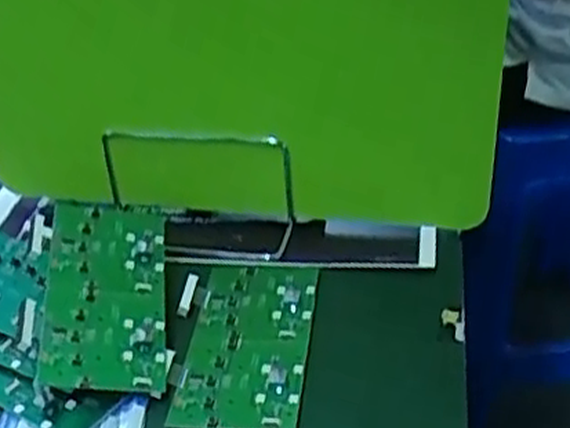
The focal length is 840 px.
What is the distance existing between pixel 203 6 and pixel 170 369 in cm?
23.4

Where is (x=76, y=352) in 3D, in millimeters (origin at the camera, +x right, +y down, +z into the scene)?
(-135, 90, 535)

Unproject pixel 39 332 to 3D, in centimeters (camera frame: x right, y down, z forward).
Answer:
(-16.4, 7.9, 55.1)

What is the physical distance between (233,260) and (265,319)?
74 mm

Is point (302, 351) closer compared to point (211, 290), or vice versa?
point (302, 351)

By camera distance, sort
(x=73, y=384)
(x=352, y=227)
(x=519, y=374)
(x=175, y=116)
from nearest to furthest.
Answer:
(x=73, y=384)
(x=175, y=116)
(x=352, y=227)
(x=519, y=374)

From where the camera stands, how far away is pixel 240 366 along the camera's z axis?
1.814ft

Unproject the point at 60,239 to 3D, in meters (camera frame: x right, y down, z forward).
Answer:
(-0.165, 0.019, 0.606)

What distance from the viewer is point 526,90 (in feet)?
4.117

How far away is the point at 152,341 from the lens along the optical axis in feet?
1.802

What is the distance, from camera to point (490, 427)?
5.346ft

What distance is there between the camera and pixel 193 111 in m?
0.591

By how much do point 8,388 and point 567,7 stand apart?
3.373 ft

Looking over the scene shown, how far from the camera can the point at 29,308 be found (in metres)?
0.535

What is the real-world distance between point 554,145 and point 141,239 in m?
0.780

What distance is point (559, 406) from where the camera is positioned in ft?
5.183

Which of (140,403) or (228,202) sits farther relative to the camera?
(228,202)

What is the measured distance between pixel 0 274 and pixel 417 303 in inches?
12.40

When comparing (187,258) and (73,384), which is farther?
(187,258)

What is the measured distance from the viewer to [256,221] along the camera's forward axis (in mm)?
693

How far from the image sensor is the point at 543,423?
5.292 ft

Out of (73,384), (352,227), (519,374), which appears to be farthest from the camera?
(519,374)

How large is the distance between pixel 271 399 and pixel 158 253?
0.516 ft
